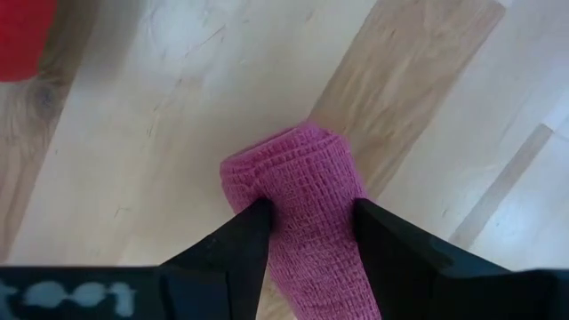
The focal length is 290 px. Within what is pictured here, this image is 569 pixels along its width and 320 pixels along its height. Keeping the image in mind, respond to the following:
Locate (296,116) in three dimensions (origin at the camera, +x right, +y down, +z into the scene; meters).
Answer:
(0.004, -0.018, 0.112)

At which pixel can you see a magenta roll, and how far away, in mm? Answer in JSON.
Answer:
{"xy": [302, 200], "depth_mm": 102}

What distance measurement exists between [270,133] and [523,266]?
0.139 meters

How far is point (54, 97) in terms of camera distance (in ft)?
0.349

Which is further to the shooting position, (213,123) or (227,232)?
(213,123)

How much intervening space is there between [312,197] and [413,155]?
0.049 m

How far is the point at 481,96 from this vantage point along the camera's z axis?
0.362ft

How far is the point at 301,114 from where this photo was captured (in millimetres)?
112

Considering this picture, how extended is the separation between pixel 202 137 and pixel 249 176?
2.7cm

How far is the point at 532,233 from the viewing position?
133 millimetres

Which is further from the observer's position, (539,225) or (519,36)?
(539,225)

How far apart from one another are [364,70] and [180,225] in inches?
3.95

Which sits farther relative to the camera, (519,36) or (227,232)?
(519,36)

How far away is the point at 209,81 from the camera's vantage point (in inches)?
4.18

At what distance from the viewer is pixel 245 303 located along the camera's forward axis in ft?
0.236

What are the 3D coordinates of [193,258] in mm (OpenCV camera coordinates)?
(-21, 21, 63)

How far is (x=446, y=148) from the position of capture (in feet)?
0.385

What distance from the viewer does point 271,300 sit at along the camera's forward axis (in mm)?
136
